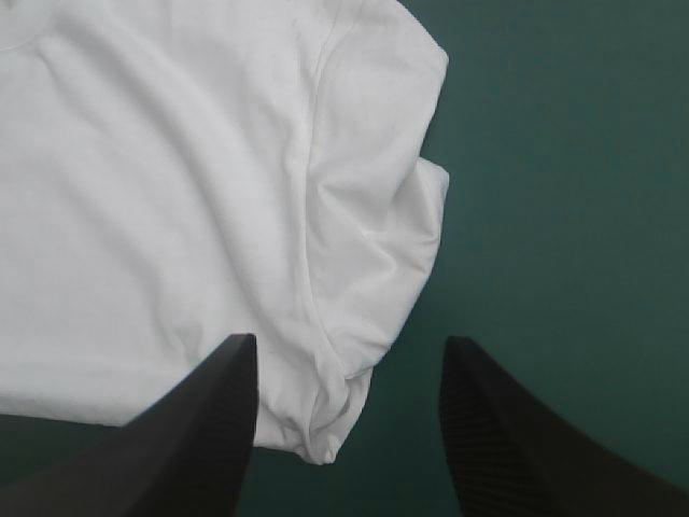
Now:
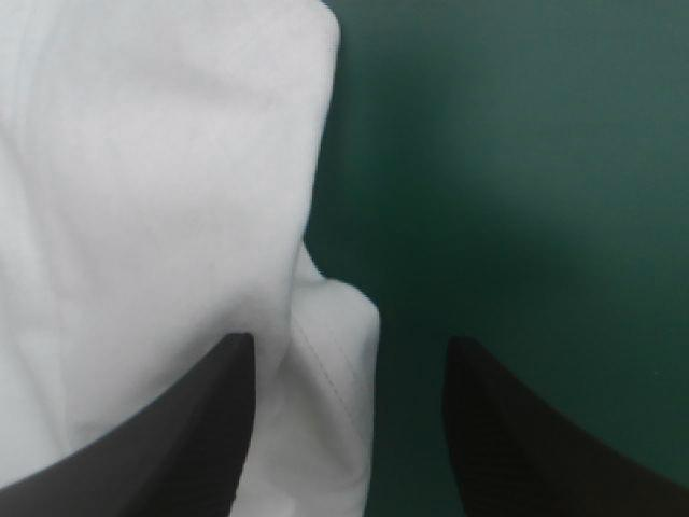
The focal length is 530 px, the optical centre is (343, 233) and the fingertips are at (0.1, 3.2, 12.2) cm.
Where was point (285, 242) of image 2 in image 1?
[421, 126]
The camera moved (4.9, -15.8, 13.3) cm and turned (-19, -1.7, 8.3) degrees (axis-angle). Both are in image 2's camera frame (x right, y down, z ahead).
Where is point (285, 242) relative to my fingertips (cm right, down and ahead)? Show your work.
Match in image 1: (421, 126)
Lens distortion: small
With the camera's turn undone = (421, 126) rotated by (19, 1.7, -8.3) degrees = (417, -92)
Shift in y = -92 - 242 = -334 px
Pixels from centre = -92 - 233 = -325 px
Depth = (focal length * move down - pixels from centre * move ahead) / shift = (530 * (-15.8) - (-325) * 13.3) / (-334) = (-8374 - (-4322.5)) / (-334) = -4051.5 / (-334) = 12.1 cm
Right of the camera = (x - centre x) * depth / focal length = (285 - 343) * 12.1 / 530 = -1.3 cm
Down from the camera = (y - centre y) * depth / focal length = (242 - 233) * 12.1 / 530 = 0.2 cm
Offset = (right, down, depth) - fingertips = (-1.3, 0.2, 12.1) - (0.1, 3.2, 12.2) = (-1.4, -3.0, -0.1) cm
If I closed now, would that point be between the fingertips? no
